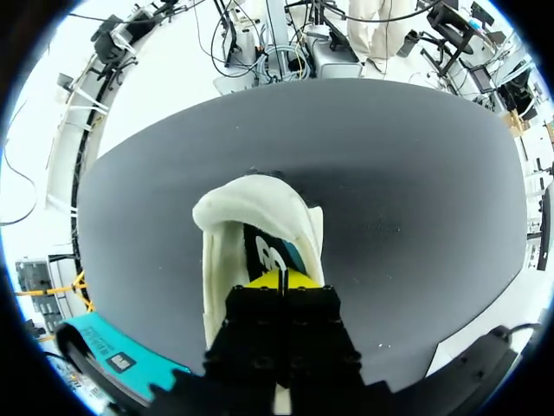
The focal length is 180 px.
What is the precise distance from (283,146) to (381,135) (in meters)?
0.114

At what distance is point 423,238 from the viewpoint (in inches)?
6.31

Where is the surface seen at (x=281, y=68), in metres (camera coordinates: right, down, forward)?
(-0.009, -0.734, 0.812)

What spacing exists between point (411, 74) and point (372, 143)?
61.55 inches

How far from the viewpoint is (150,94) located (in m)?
1.233

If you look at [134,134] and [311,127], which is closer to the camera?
[311,127]

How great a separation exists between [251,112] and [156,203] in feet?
0.567

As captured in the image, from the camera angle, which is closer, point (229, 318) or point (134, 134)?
point (229, 318)

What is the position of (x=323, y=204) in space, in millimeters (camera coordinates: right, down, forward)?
(40, 3, 178)

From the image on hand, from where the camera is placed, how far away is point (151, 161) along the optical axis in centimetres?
21.2

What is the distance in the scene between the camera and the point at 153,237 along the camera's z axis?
0.198 metres

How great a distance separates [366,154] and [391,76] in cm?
139.3

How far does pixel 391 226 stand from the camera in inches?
6.57

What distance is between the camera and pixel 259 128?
195mm

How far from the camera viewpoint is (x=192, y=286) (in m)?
0.185

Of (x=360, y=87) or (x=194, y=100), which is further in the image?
(x=194, y=100)

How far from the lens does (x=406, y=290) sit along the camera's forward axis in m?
0.156
